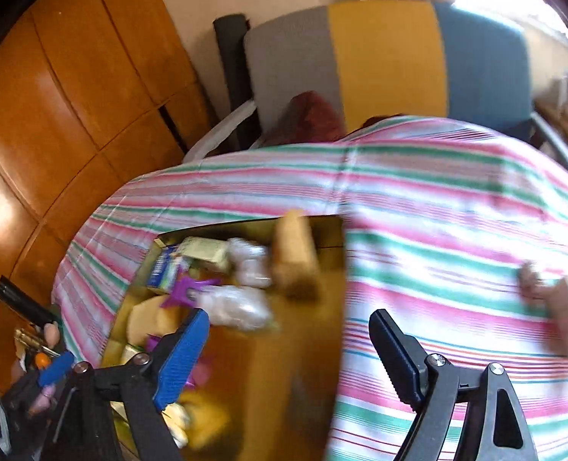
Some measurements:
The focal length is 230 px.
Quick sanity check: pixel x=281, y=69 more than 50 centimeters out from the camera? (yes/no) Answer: Yes
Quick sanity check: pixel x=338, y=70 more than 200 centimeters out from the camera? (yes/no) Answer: No
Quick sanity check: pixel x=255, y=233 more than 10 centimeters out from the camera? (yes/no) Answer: Yes
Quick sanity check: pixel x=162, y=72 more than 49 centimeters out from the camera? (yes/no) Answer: Yes
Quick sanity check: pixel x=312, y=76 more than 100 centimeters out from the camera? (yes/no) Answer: No
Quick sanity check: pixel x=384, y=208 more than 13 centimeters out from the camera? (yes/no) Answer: Yes
